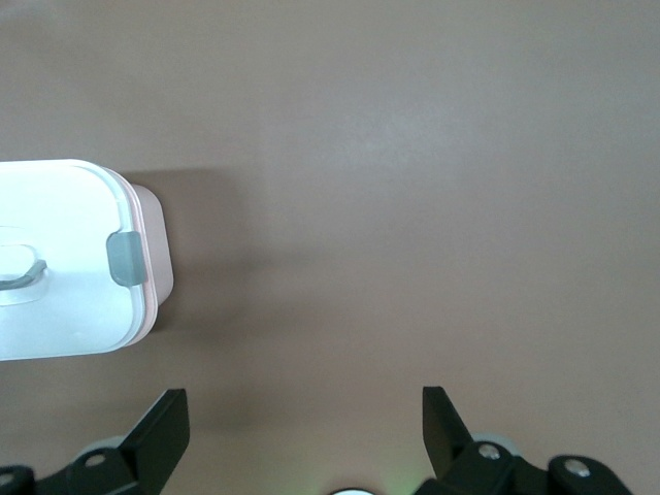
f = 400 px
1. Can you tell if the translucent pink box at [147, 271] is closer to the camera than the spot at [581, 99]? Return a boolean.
true
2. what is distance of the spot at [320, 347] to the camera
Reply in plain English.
The photo places the spot at [320, 347] at a depth of 66.6 centimeters.
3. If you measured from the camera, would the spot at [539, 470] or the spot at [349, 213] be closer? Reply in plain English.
In the depth comparison of the spot at [539, 470] and the spot at [349, 213], the closer one is the spot at [539, 470].
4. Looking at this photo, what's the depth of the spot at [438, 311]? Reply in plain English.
From the lens, the spot at [438, 311] is about 65.8 centimeters away.
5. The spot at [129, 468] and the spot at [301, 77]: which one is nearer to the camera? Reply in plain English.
Comparing the spot at [129, 468] with the spot at [301, 77], the nearer to the camera is the spot at [129, 468].
